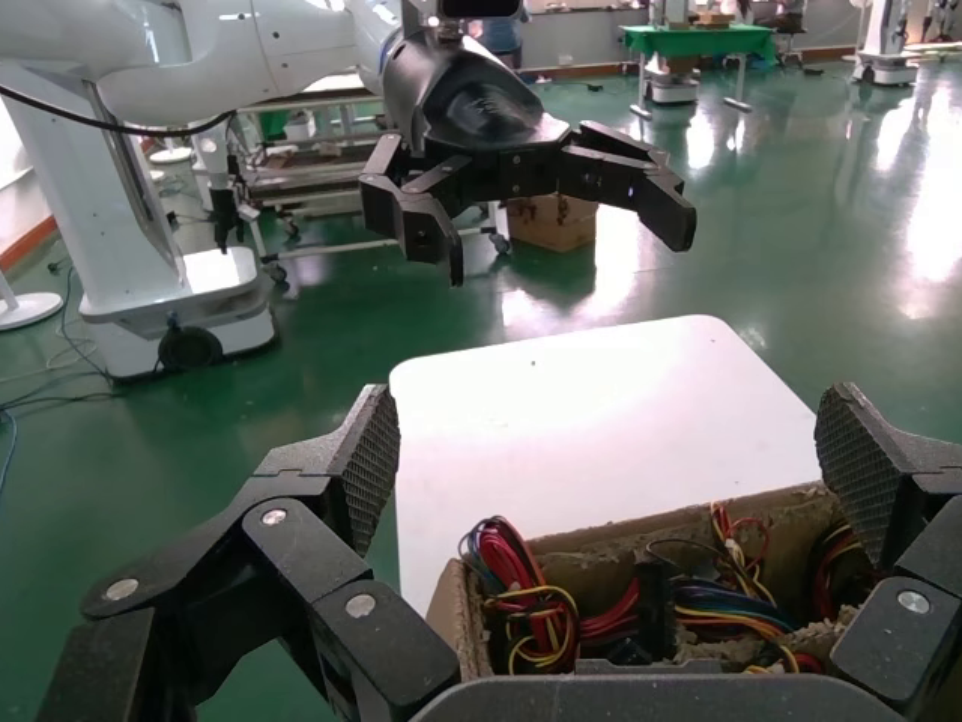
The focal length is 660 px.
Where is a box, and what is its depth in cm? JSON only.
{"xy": [549, 218], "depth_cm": 296.8}
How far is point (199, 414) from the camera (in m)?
2.15
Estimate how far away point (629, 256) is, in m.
3.18
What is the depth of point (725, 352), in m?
1.07
